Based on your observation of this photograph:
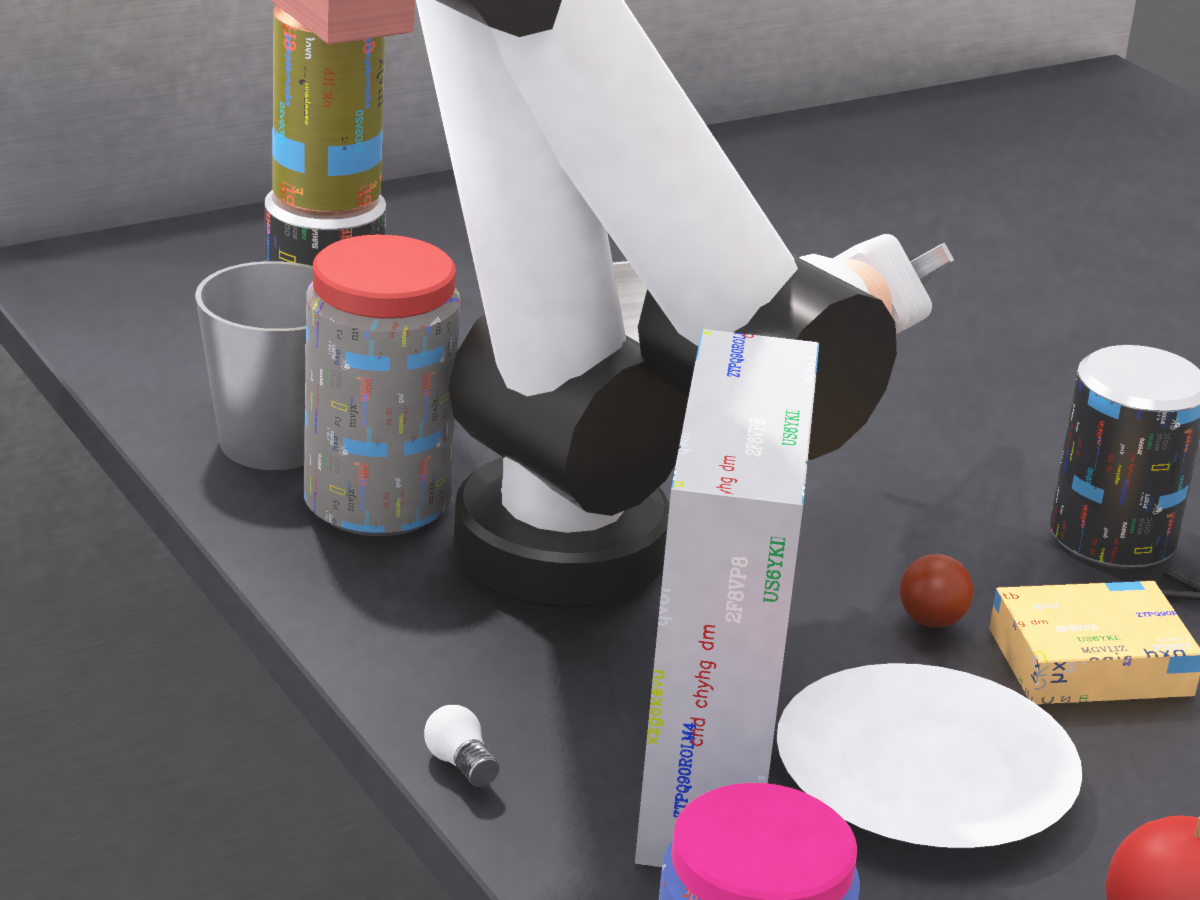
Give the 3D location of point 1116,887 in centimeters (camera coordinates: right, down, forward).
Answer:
(23.1, 19.6, 112.4)

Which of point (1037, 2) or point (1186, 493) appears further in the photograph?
point (1037, 2)

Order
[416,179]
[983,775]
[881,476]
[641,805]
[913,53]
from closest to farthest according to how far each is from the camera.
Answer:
[641,805] < [983,775] < [881,476] < [416,179] < [913,53]

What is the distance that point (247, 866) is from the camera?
207.9cm

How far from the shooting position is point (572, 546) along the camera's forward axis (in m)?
1.348

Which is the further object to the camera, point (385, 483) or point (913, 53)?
point (913, 53)

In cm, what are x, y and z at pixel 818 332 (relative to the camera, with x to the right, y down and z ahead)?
(10.8, -5.8, 124.2)

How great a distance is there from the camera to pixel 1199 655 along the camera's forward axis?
1313 mm

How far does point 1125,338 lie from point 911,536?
325 millimetres

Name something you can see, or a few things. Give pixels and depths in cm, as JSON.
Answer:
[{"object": "bulb", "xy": [461, 743], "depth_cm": 121.1}, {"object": "can", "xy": [1127, 456], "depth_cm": 139.5}]

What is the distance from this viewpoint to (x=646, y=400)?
4.343ft

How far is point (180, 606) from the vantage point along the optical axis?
1.917 meters

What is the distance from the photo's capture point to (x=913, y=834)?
1187 millimetres

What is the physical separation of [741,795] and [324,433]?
41.0 cm

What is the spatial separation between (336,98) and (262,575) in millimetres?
296

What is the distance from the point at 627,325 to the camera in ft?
5.407

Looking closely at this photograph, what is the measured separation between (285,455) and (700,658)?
1.391 ft

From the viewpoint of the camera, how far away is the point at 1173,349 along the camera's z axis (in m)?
1.684
